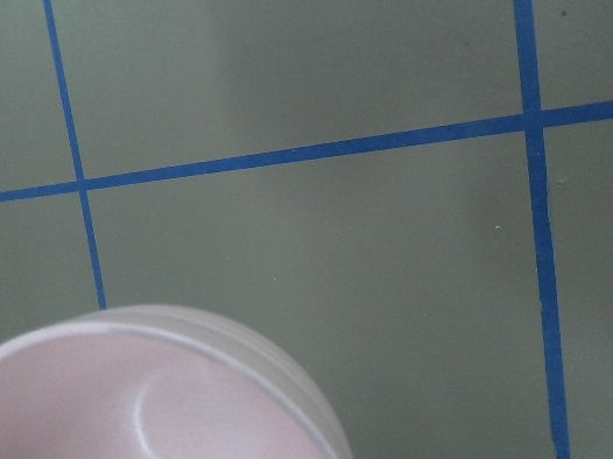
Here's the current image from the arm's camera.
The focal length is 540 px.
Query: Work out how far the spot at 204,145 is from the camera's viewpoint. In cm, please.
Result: 43.0 centimetres
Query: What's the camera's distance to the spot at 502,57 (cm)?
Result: 31.8 centimetres
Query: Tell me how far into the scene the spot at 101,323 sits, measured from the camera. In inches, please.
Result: 6.4 inches
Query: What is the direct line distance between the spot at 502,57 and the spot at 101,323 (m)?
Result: 0.271 metres
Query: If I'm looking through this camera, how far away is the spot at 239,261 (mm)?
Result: 433 millimetres
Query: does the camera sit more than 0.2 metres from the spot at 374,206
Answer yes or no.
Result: yes
